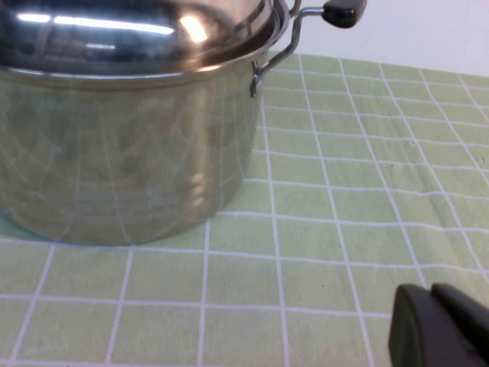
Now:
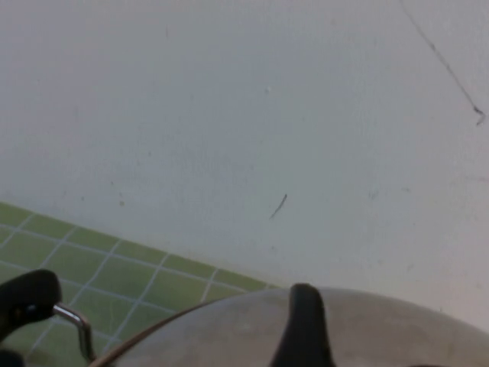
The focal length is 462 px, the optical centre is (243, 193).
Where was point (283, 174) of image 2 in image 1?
out of view
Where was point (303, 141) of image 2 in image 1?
out of view
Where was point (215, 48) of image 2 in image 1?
out of view
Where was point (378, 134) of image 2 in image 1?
out of view
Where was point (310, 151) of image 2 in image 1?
out of view
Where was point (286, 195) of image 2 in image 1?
out of view
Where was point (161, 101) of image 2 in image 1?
out of view
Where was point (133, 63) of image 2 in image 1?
out of view
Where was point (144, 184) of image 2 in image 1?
out of view
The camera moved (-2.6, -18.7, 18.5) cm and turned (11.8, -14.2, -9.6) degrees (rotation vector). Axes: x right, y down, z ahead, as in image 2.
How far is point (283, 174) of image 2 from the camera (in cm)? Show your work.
Match in image 1: out of view, so can't triangulate
Estimated depth ≈ 36.5 cm
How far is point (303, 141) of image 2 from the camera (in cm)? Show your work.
Match in image 1: out of view, so can't triangulate
Estimated depth ≈ 34.5 cm
